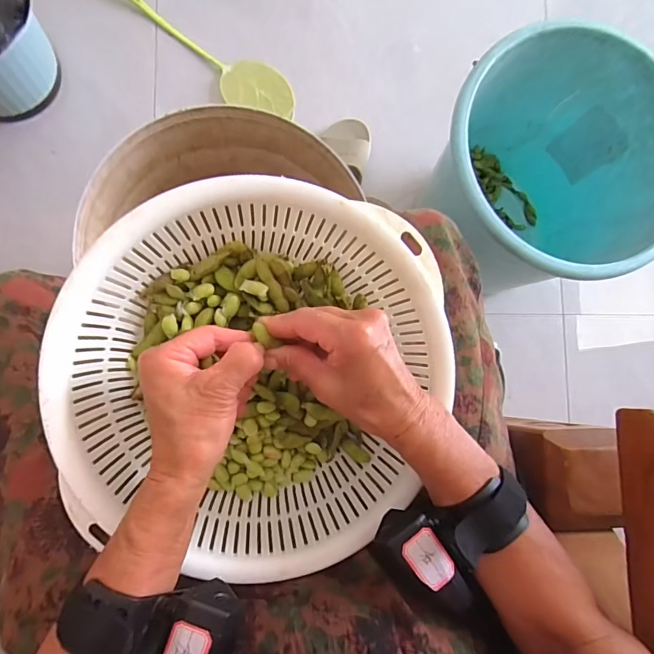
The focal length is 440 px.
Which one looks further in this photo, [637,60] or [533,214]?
[533,214]

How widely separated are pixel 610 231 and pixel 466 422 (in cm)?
56.0

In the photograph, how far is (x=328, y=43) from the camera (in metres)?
0.894

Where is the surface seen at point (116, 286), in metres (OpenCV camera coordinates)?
(-0.147, -0.027, 0.306)

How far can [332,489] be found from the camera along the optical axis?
0.358 metres

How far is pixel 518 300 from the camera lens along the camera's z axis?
0.862 metres

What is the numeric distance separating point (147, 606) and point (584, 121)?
853 millimetres

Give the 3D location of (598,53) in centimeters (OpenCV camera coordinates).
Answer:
(37.4, -37.4, 62.7)

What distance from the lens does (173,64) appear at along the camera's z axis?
0.842m

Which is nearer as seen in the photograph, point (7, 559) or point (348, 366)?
point (348, 366)

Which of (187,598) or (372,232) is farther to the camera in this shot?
(372,232)

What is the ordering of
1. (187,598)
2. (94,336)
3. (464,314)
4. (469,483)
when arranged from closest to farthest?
(187,598) < (469,483) < (94,336) < (464,314)

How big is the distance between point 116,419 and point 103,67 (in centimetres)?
77.1

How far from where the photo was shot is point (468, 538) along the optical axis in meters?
0.248

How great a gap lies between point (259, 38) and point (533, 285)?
0.719 metres

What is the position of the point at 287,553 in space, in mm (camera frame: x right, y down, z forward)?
(-29, 166, 308)

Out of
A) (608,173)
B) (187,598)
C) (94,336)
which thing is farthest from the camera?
(608,173)

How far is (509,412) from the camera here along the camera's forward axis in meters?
0.870

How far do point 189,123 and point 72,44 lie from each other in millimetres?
532

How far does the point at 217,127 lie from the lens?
489 millimetres

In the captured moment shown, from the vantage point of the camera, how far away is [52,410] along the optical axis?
0.277 m

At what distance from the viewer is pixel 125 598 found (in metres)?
0.236

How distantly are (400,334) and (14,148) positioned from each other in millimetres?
808
